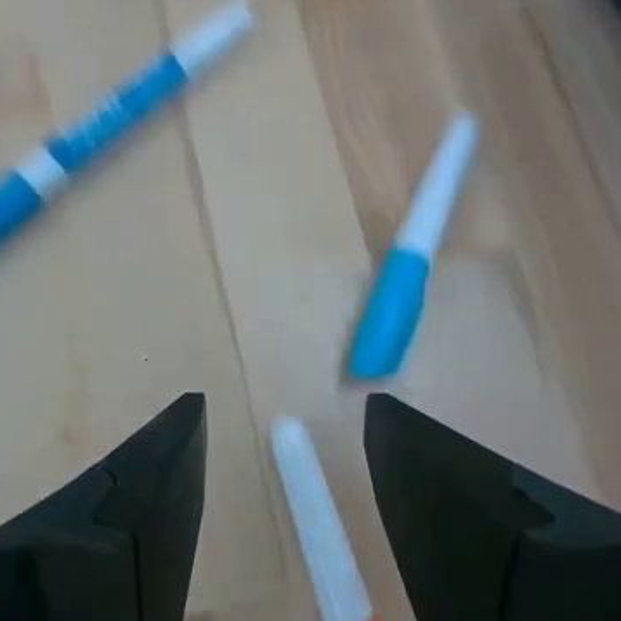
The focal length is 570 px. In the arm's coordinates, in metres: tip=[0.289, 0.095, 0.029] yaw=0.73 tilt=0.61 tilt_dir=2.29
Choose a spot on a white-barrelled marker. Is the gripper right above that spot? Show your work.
White-barrelled marker: pixel (316, 510)
Spot straight below the gripper: (270, 423)
Offset right in the image ≈ 0.011 m
Offset up in the image ≈ -0.022 m
Image right, in the arm's axes = (cos(yaw), sin(yaw)) = (cos(0.73), sin(0.73)) = (0.745, 0.667)
Image up, in the arm's axes = (-sin(yaw), cos(yaw)) = (-0.667, 0.745)
Move = offset right × image right + offset up × image up = 0.011 × (0.745, 0.667) + (-0.022) × (-0.667, 0.745) = (0.023, -0.009) m
Target = tip + move = (0.289, 0.095) + (0.023, -0.009) = (0.312, 0.086) m
Length of the move = √(0.023² + (-0.009)²) = 0.025 m
Lined up (within 0.02 m)? 0.025 ≥ 0.02, so no
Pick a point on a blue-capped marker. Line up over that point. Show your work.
Blue-capped marker: pixel (403, 280)
Spot straight below the gripper: (270, 423)
Offset right in the image ≈ 0.035 m
Offset up in the image ≈ 0.037 m
Image right, in the arm's axes = (cos(yaw), sin(yaw)) = (cos(0.73), sin(0.73)) = (0.745, 0.667)
Image up, in the arm's axes = (-sin(yaw), cos(yaw)) = (-0.667, 0.745)
Move = offset right × image right + offset up × image up = 0.035 × (0.745, 0.667) + 0.037 × (-0.667, 0.745) = (0.001, 0.051) m
Target = tip + move = (0.289, 0.095) + (0.001, 0.051) = (0.290, 0.146) m
Length of the move = √(0.001² + 0.051²) = 0.051 m
Lined up before the move (within 0.02 m)? 0.051 ≥ 0.02, so no
